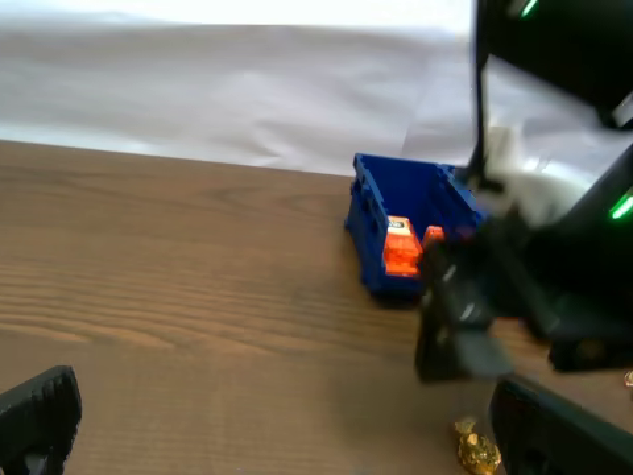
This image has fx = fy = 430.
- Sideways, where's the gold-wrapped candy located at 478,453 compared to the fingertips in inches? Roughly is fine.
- Right 5 in
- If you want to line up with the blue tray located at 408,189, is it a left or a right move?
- Right
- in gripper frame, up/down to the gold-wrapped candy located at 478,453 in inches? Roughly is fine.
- Down 6 in
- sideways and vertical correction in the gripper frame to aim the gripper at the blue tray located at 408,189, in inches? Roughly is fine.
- Right 5 in / down 4 in
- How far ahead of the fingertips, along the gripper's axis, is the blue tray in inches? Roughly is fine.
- 16 in
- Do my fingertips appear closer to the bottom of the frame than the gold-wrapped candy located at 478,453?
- No
